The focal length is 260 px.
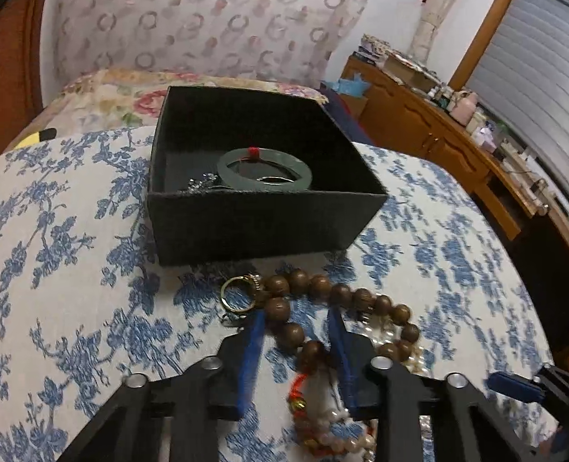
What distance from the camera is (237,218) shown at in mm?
118

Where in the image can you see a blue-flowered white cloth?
(48, 239)

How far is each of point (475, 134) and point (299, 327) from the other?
1.535 m

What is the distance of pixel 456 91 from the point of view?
1.343 m

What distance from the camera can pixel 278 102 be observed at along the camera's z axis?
200 mm

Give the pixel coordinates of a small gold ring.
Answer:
(239,297)

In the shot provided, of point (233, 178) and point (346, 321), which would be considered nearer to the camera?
point (346, 321)

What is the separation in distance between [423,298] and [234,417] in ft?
0.553

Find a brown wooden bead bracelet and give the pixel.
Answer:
(330,297)

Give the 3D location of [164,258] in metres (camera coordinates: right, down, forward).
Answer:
(-0.064, 0.014, 0.126)

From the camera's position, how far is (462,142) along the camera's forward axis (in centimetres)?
105.3

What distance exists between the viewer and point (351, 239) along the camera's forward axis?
0.169 meters

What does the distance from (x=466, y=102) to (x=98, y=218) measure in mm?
1787

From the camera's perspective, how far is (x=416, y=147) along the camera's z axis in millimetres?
1326

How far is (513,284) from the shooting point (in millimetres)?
237

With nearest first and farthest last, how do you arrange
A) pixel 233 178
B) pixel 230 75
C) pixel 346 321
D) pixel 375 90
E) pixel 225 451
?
pixel 225 451 < pixel 346 321 < pixel 233 178 < pixel 375 90 < pixel 230 75

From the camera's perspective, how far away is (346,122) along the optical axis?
1092mm

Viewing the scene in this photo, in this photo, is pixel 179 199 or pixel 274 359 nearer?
pixel 179 199

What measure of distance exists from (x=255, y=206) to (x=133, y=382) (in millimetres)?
87

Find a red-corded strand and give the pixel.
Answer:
[298, 405]

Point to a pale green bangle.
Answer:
[264,170]

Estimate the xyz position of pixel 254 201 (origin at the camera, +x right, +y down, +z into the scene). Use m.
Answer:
(-0.013, -0.013, 0.112)

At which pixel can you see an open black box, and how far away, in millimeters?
(256, 226), 128 millimeters
